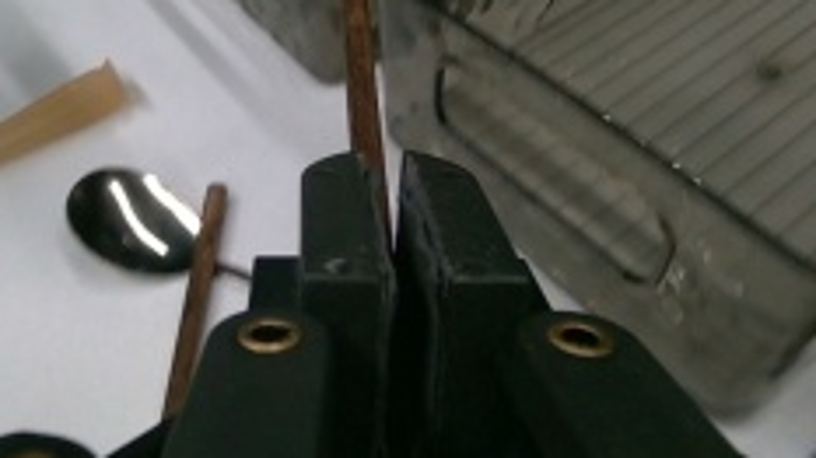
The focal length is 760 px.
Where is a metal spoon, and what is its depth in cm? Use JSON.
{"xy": [131, 218], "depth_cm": 25.9}
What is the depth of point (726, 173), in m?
0.258
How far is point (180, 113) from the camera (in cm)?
31.3
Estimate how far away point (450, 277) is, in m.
0.071
